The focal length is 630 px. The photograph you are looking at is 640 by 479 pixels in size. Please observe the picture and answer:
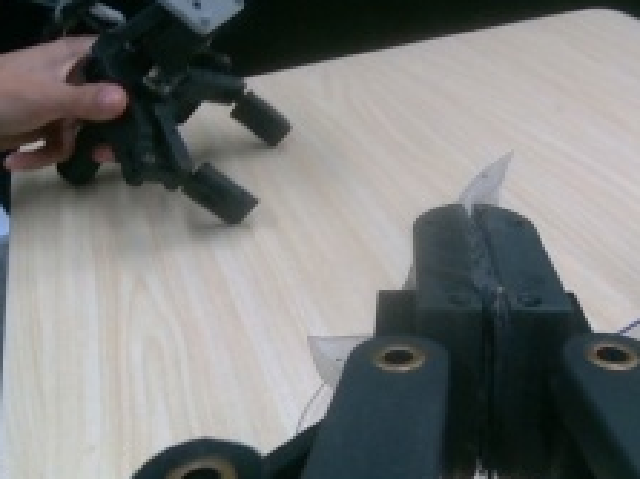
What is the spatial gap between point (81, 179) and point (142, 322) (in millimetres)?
145

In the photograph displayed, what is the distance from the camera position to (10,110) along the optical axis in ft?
1.204

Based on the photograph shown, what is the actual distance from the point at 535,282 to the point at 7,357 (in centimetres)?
29.8

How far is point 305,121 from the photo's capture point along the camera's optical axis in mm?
478

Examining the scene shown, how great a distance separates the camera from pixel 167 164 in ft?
1.183

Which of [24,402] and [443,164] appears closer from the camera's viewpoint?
[24,402]

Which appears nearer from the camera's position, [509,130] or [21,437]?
[21,437]

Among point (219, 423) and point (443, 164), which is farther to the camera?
point (443, 164)

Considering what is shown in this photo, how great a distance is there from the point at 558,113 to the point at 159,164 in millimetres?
289

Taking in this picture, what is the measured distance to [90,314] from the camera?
33.5 centimetres

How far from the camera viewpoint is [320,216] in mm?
379

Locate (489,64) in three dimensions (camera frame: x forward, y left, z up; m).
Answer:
(0.530, -0.149, 0.155)

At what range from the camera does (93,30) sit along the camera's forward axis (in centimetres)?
38.9

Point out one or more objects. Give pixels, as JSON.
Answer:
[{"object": "clear plastic packet", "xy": [489, 179]}]

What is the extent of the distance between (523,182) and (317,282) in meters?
0.152

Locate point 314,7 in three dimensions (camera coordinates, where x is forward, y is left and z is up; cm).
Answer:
(91.6, 0.7, 34.3)

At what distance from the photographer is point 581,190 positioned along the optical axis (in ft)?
1.218

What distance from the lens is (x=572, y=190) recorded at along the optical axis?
372mm
